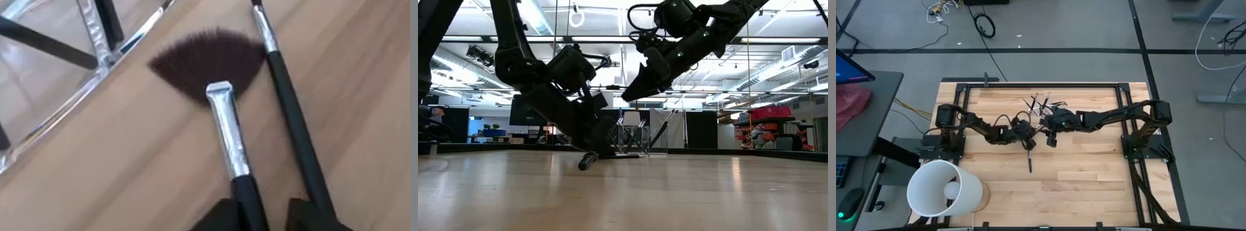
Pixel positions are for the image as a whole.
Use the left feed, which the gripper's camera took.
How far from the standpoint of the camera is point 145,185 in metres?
0.098

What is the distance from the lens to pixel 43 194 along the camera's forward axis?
0.097 metres

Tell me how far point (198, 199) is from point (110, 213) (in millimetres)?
22

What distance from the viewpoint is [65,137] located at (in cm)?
10.7

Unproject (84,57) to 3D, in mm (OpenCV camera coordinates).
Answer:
(-37, -18, 125)

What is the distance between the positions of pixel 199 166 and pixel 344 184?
0.121ft

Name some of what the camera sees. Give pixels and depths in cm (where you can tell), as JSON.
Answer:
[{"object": "clear plastic holder", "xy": [24, 66]}, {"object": "black fan brush", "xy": [206, 60], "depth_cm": 12.2}, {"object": "thinner dark brush", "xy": [287, 114], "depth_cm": 10.6}]

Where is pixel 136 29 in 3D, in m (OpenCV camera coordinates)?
(-0.022, -0.028, 0.132)

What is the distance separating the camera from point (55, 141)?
0.107m

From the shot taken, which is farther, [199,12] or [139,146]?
[199,12]

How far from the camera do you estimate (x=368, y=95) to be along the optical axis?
0.110 metres

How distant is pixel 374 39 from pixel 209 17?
5.5 centimetres

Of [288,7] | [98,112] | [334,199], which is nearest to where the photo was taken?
[334,199]

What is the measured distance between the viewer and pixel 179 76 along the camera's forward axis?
0.119 m

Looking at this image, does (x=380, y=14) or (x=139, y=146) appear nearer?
(x=139, y=146)

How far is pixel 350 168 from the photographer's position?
0.095 meters

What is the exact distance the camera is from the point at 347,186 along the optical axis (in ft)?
0.303

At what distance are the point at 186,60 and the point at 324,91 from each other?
43 millimetres
